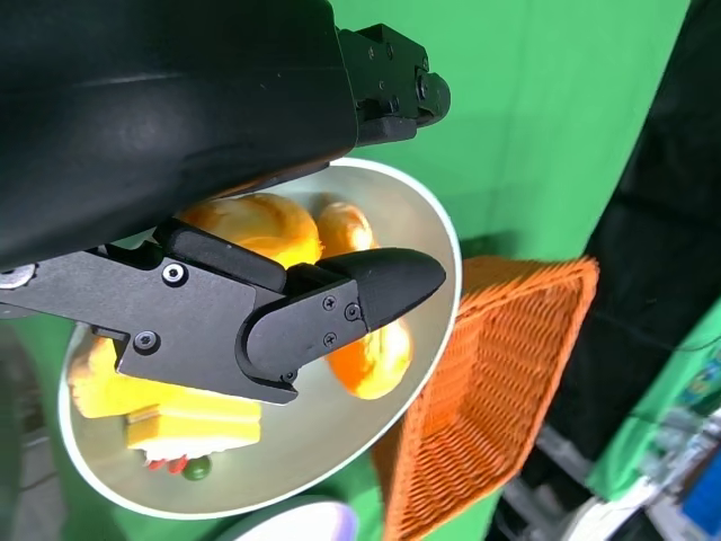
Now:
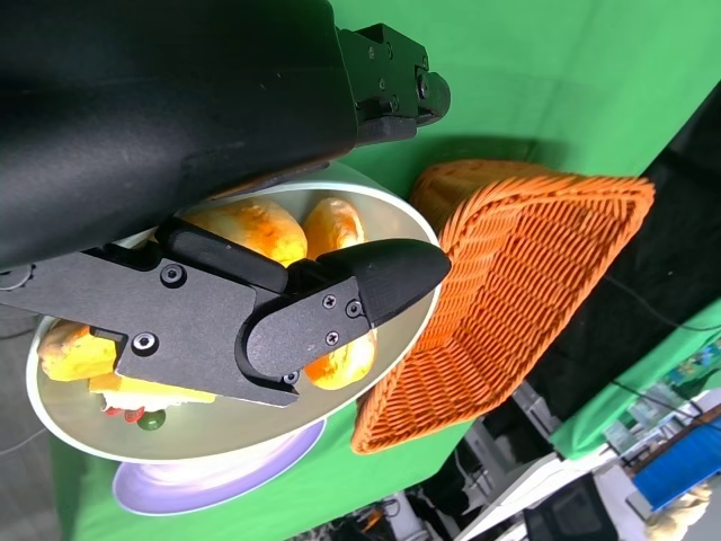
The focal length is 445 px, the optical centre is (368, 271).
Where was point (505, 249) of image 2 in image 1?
[486, 327]
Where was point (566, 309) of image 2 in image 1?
[553, 373]
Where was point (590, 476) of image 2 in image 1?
[643, 510]
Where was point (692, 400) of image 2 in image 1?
[712, 417]
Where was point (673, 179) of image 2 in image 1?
[630, 214]
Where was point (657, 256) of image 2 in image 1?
[636, 286]
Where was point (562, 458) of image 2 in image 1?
[605, 500]
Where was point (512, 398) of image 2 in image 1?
[536, 450]
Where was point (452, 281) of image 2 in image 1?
[445, 367]
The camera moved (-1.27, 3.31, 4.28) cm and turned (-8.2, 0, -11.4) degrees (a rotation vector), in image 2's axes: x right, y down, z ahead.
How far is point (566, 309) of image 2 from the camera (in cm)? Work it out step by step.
Match in image 1: (553, 373)
Lens distortion: small
Corrected for the turn = (553, 373) rotated by (8.2, 0, 11.4) degrees = (531, 341)
Parallax in x = 531 − 566 = -35 px
Pixels from centre = 531 − 368 = 163 px
Depth = (focal length × move right − pixels from centre × move ahead) ÷ parallax = (445 × (-1.27) − 163 × 4.28) ÷ (-35) = (-565.15 − 697.64) ÷ (-35) = -1262.79 ÷ (-35) = 36.1 cm
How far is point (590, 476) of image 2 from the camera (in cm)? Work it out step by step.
Match in image 1: (643, 510)
Lens distortion: small
Corrected for the turn = (643, 510) rotated by (8.2, 0, 11.4) degrees = (581, 478)
Parallax in x = 581 − 590 = -9 px, too small to triangulate
Estimated depth ≈ 163.4 cm
